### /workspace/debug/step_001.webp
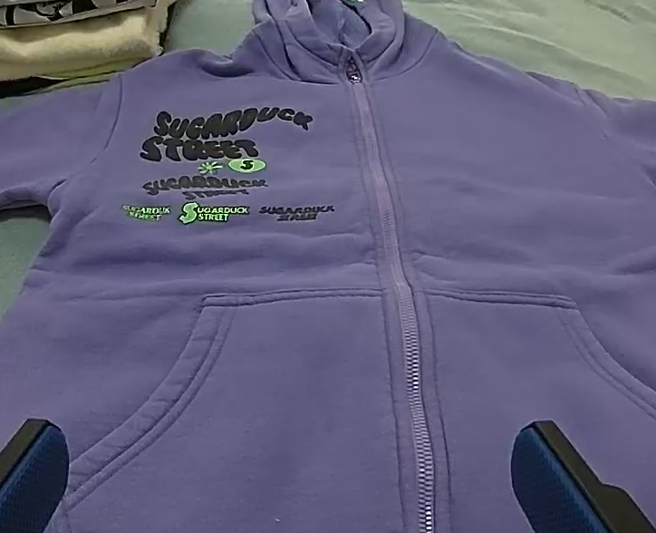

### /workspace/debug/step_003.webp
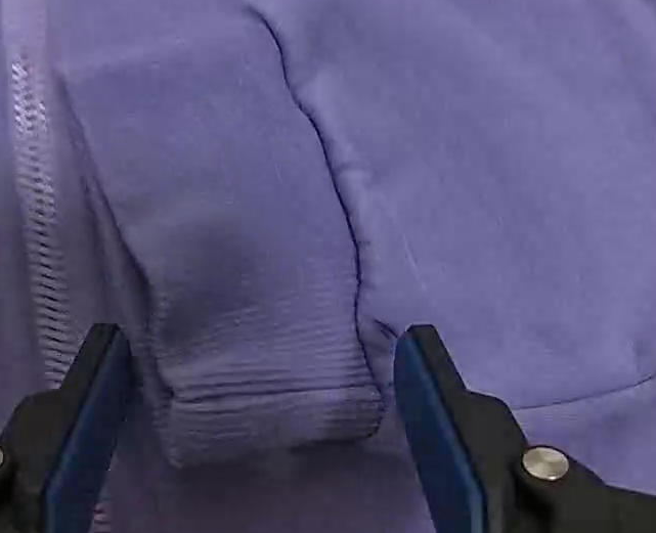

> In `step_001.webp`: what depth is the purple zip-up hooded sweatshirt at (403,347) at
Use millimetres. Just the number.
279
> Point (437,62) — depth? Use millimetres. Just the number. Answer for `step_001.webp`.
526
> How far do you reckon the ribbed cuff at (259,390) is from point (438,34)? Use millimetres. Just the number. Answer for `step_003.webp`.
103
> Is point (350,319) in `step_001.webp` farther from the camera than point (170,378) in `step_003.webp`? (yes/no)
yes
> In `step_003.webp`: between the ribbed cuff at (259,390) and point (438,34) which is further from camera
point (438,34)
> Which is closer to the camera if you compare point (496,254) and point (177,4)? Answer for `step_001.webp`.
point (496,254)
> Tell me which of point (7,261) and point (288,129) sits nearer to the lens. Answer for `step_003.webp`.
point (7,261)
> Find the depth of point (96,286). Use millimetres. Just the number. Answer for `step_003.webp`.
118
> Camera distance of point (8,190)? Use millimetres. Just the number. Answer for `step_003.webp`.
113
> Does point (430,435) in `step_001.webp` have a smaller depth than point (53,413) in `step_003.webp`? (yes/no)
no
